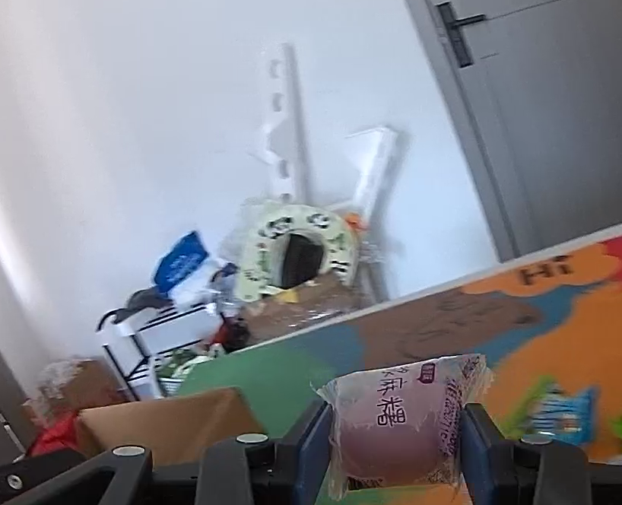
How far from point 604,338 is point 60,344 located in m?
2.713

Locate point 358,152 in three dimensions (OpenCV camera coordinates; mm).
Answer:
(158, -342, 1923)

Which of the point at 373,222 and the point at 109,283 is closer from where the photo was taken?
the point at 373,222

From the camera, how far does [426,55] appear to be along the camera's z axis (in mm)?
1797

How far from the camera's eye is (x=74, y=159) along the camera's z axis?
2245 millimetres

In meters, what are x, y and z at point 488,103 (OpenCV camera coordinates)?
(0.585, -0.507, 1.805)

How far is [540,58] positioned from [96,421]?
70.45 inches

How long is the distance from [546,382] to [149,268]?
216.9cm

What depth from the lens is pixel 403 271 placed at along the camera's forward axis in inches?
81.36

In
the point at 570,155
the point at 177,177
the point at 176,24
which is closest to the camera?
the point at 570,155

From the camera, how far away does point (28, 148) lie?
7.497ft

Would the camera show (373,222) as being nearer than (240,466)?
No

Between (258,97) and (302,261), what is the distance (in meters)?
0.615

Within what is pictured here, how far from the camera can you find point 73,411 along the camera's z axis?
7.749ft

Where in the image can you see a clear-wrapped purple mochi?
[404,424]

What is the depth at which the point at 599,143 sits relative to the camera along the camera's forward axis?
69.07 inches

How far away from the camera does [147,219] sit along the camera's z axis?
225.1 cm

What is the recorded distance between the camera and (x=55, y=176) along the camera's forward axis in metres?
2.293
